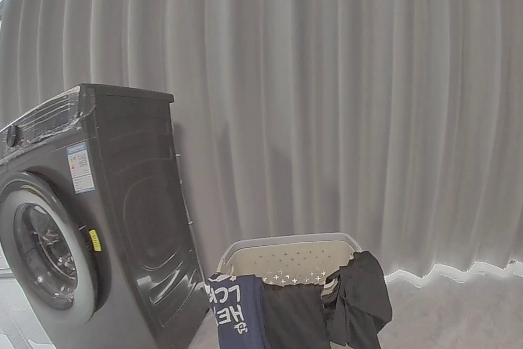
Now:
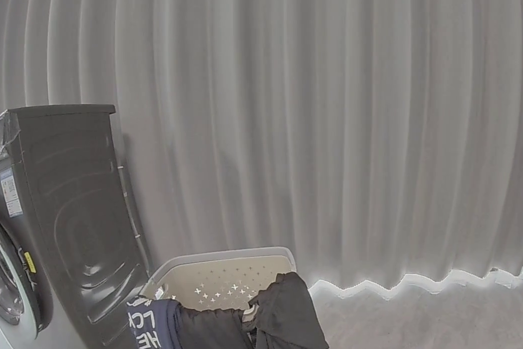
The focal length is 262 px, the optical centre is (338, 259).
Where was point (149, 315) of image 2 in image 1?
[235, 289]
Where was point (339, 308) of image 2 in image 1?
hidden
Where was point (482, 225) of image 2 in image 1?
[504, 220]
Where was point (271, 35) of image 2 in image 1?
[324, 40]
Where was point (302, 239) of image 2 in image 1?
[346, 229]
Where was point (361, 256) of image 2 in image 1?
[397, 247]
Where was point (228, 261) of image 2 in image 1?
[290, 245]
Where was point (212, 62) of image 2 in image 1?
[266, 61]
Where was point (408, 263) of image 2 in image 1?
[437, 254]
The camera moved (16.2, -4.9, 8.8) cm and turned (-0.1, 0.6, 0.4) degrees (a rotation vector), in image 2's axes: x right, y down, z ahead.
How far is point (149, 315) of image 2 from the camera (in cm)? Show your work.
Match in image 1: (235, 289)
Lens distortion: too large to triangulate
Depth ~ 47.3 cm
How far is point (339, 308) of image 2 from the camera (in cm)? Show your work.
Match in image 1: hidden, so can't triangulate
Depth ~ 106.5 cm
